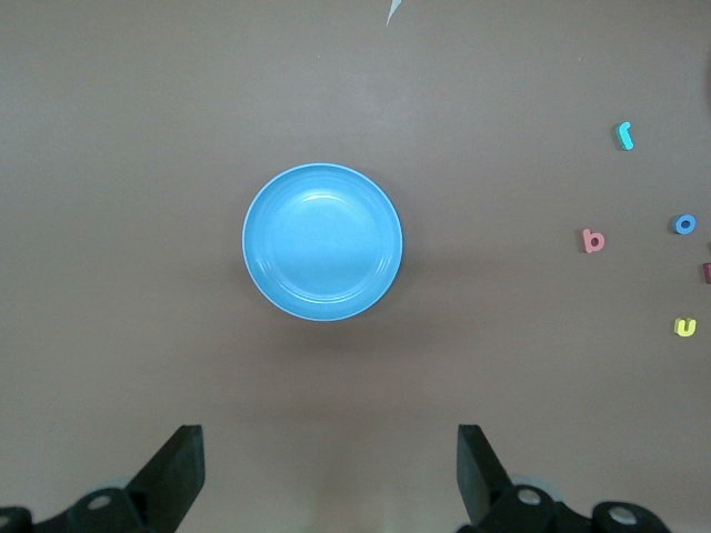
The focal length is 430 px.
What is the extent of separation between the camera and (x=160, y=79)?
20.07 inches

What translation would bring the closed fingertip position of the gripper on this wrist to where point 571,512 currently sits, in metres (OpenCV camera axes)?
(0.063, -0.002, -0.059)

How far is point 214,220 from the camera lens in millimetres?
546

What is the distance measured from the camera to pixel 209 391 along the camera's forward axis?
0.596m

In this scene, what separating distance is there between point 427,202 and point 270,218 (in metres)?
0.197

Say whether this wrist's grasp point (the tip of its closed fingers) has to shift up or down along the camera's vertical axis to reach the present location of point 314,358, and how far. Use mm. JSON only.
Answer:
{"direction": "down", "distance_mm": 56}

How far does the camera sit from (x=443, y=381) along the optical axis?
23.39 inches

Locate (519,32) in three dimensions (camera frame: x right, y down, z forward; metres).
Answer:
(0.188, -0.280, 0.501)

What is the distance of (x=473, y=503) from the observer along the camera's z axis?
12.5cm

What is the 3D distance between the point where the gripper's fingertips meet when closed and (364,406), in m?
0.456

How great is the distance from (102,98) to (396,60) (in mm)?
355

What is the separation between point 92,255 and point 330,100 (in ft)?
1.196

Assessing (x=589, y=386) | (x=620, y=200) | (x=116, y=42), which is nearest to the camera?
(x=116, y=42)

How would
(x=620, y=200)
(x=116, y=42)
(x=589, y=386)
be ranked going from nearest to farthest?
(x=116, y=42) < (x=620, y=200) < (x=589, y=386)

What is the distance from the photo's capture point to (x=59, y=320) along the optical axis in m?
0.573

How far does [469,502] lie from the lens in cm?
13.3

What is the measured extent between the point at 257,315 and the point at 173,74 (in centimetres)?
31.2

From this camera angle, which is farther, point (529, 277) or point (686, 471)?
point (686, 471)

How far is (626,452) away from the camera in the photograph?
62.0cm

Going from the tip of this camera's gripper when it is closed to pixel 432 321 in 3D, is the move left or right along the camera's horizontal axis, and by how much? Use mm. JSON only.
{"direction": "right", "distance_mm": 109}

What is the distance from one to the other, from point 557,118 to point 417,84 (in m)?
0.176

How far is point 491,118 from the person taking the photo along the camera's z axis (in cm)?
52.1

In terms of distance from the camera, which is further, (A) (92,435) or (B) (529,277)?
(A) (92,435)

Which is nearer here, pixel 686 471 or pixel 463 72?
pixel 463 72

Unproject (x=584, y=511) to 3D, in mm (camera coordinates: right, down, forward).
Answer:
(338, 360, 639)

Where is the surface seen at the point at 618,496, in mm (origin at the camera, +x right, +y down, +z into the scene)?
(386, 336, 635)

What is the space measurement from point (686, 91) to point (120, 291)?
0.752 metres
